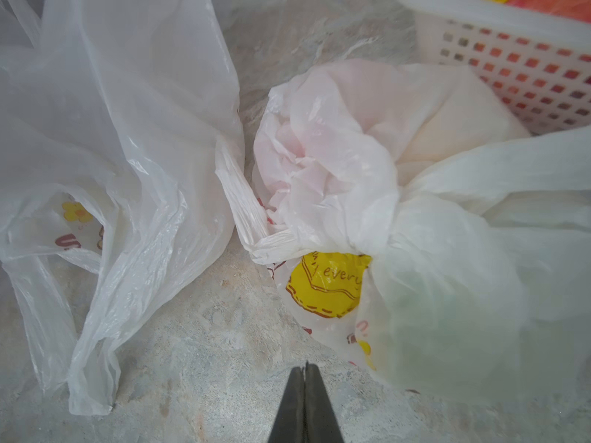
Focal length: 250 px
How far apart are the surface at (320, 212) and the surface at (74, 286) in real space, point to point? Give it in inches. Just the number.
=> 13.5
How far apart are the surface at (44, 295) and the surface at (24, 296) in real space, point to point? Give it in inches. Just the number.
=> 0.8
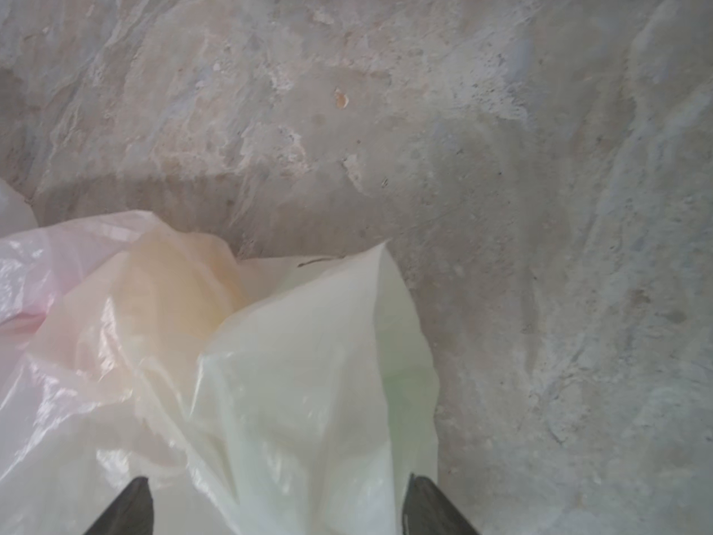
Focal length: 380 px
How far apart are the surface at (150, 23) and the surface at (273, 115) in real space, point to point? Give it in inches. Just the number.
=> 5.5
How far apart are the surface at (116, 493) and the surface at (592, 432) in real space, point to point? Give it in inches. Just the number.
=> 8.3
